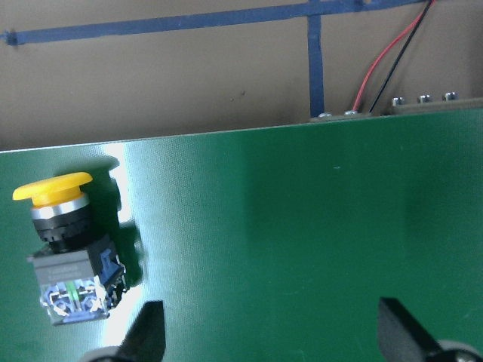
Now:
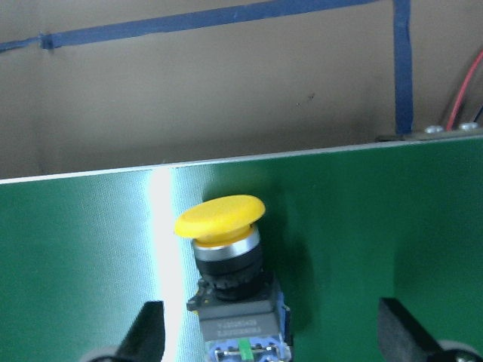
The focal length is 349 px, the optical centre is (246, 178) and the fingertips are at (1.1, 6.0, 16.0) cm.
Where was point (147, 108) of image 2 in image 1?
[101, 99]
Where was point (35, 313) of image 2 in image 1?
out of view
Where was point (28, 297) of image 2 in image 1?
out of view
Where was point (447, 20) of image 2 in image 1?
[349, 35]
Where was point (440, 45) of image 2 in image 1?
[344, 54]
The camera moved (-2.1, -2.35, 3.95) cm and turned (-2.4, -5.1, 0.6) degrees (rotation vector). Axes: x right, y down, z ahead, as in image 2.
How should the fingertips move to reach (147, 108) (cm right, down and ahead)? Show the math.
In image 1: (101, 99)
Lens distortion: small
Corrected for the turn = (101, 99) rotated by (2.4, 5.1, -0.6) degrees = (134, 88)
Shift in y = 88 − 108 = -20 px
Pixels from centre = 88 − 178 = -90 px
Depth = (focal length × move down − pixels from centre × move ahead) / shift = (349 × (-2.35) − (-90) × 3.95) / (-20) = (-820.15 − (-355.5)) / (-20) = -464.65 / (-20) = 23.2 cm
Right of the camera = (x − centre x) × depth / focal length = (147 − 246) × 23.2 / 349 = -6.6 cm
Down from the camera = (y − centre y) × depth / focal length = (108 − 178) × 23.2 / 349 = -4.7 cm
From the fingertips = (right, down, depth) − fingertips = (-6.6, -4.7, 23.2) − (1.1, 6.0, 16.0) = (-7.7, -10.7, 7.2) cm
Would the fingertips close on that exact spot? no
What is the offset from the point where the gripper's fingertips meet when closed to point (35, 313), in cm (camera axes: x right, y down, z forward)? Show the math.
In image 1: out of view, so can't triangulate
Depth by eye ≈ 19.3 cm
Right of the camera = (x − centre x) × depth / focal length = (35 − 246) × 19.3 / 349 = -11.7 cm
Down from the camera = (y − centre y) × depth / focal length = (313 − 178) × 19.3 / 349 = 7.5 cm
From the fingertips = (right, down, depth) − fingertips = (-11.7, 7.5, 19.3) − (1.1, 6.0, 16.0) = (-12.8, 1.5, 3.3) cm
Would the fingertips close on that exact spot? no
